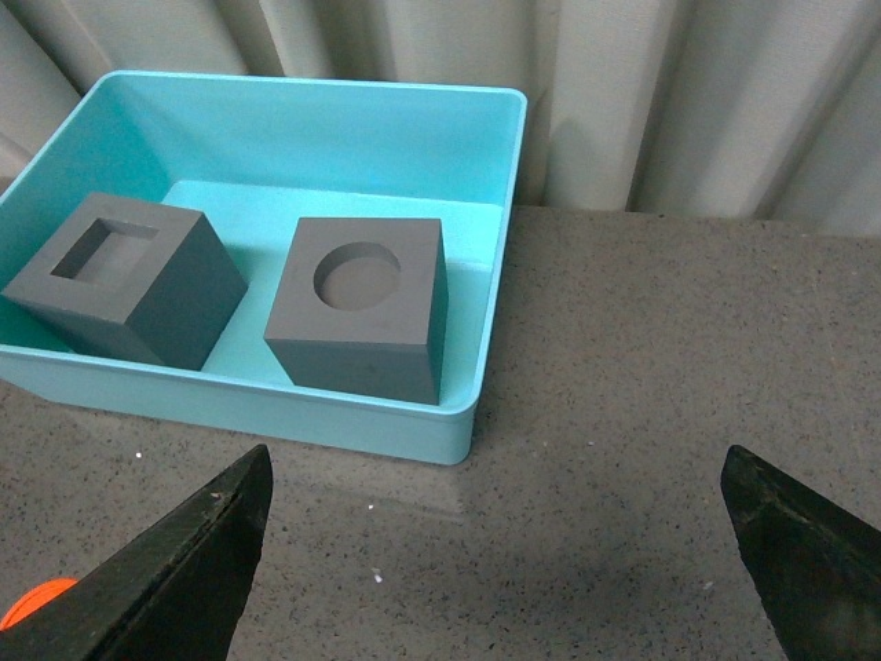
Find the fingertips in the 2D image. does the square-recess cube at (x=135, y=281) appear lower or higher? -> higher
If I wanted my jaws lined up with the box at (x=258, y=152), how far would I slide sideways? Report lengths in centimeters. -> 15.8 centimeters to the left
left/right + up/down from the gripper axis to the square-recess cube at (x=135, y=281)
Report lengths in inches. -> 7.5 inches to the left and 2.5 inches down
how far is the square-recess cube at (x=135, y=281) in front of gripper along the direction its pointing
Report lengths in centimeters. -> 21.8 centimeters
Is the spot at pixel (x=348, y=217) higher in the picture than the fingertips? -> yes
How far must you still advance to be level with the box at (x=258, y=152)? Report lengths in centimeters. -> 38.1 centimeters
